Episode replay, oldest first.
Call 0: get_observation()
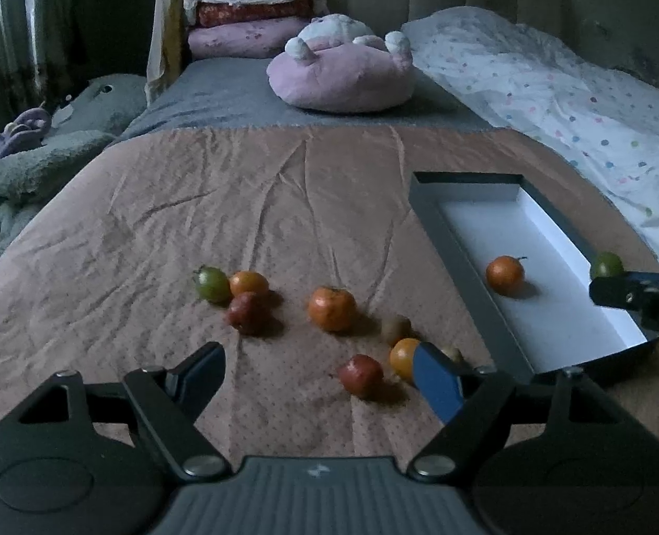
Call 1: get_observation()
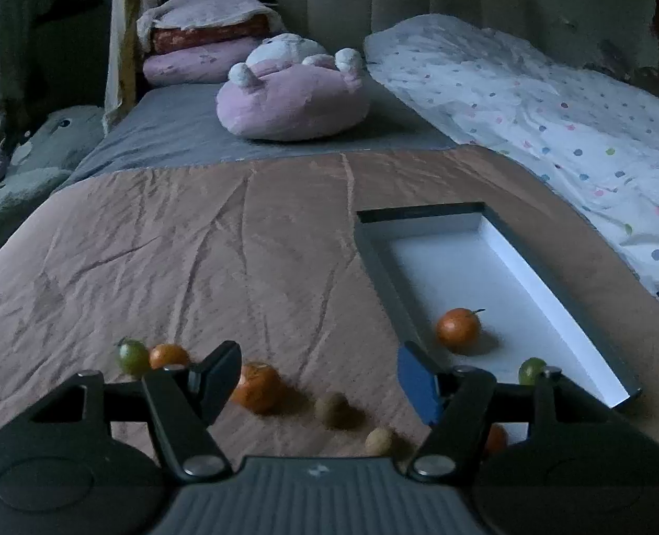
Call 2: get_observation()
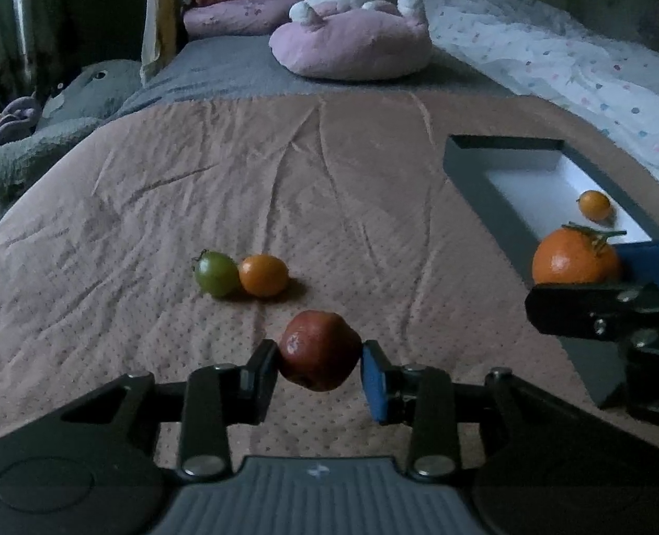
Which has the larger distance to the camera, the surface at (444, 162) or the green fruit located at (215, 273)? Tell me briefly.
The surface at (444, 162), I'd say.
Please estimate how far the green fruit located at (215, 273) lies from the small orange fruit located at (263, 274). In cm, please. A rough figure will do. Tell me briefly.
roughly 3 centimetres
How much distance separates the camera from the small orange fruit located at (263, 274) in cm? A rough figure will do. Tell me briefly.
Looks like 26 centimetres.
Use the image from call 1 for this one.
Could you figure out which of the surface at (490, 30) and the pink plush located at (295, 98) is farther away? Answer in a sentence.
The surface at (490, 30), it's more distant.
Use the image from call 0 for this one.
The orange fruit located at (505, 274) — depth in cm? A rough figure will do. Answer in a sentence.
It's 35 centimetres away.
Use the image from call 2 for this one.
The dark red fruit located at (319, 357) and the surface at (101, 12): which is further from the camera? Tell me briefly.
The surface at (101, 12).
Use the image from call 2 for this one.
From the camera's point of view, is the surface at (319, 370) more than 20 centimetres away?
No
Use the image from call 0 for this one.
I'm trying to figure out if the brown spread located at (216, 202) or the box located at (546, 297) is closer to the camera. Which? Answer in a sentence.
The box is nearer the lens.
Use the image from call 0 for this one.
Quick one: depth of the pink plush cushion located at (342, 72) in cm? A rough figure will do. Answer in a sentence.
The camera is 67 centimetres from the pink plush cushion located at (342, 72).
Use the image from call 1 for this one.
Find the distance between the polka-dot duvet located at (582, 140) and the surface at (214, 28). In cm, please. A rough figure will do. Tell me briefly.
Around 110 centimetres, point to point.
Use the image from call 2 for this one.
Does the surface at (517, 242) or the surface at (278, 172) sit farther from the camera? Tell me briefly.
Probably the surface at (278, 172).
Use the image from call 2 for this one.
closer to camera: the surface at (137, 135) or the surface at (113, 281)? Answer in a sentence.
The closer one is the surface at (113, 281).
